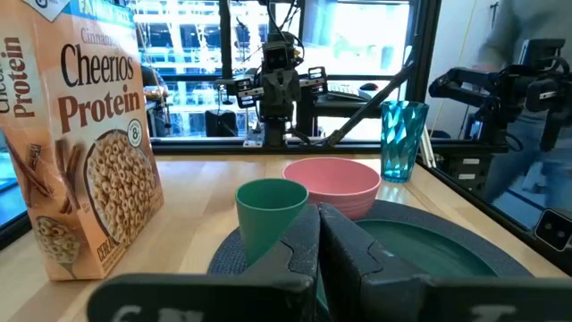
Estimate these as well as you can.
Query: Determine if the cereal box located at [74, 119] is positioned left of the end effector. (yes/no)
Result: yes
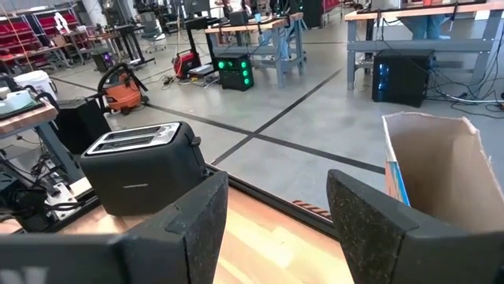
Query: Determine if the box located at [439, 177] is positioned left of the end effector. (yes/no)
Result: no
